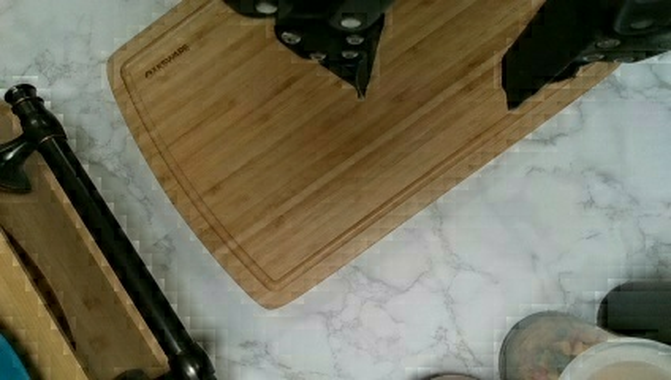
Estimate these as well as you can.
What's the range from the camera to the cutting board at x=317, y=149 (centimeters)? 44.2 centimeters
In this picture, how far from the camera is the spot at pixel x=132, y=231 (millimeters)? 459 millimeters
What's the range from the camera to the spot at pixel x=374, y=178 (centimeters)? 43.8 centimeters
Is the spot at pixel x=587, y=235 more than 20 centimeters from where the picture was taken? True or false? true
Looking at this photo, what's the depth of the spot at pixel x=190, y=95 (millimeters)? 451 millimeters
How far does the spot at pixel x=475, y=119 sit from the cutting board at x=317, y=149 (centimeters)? 14.6 centimeters
